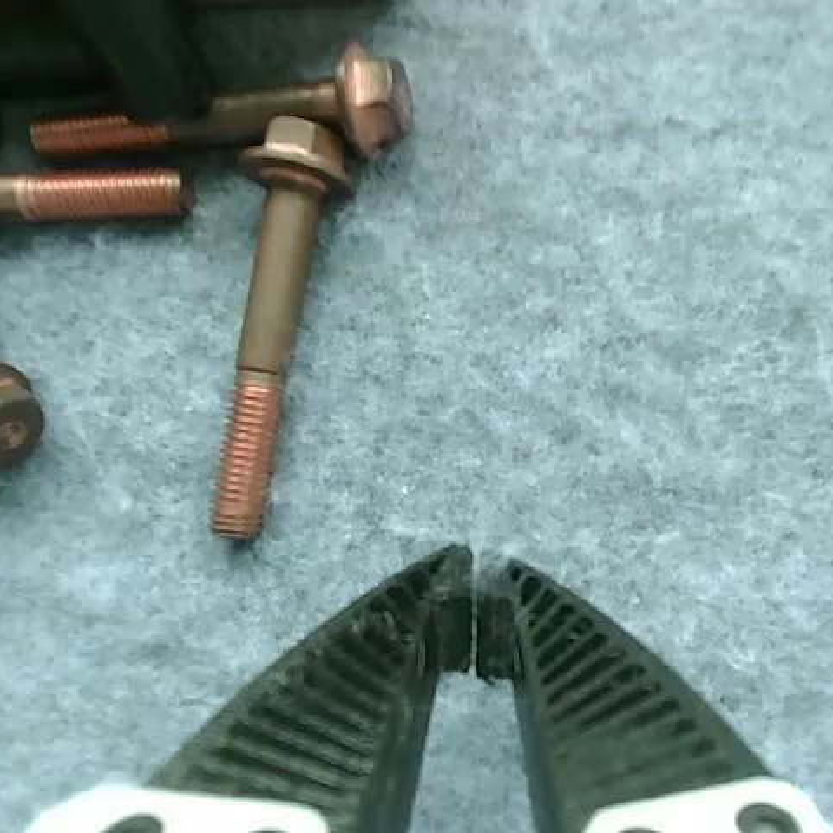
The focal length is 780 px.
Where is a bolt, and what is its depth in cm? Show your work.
Pixel: (297, 163)
Edge pixels: (272, 472), (301, 119)
Apparent size = √((301 − 272)² + (472 − 119)²) = 354 px
Physical size ≈ 6.3 cm
Distance = focal length × physical size / apparent size = 780 × 6.3 / 354 = 13.9 cm
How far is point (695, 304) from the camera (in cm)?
14.3
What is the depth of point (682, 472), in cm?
13.9
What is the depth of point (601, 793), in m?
0.08
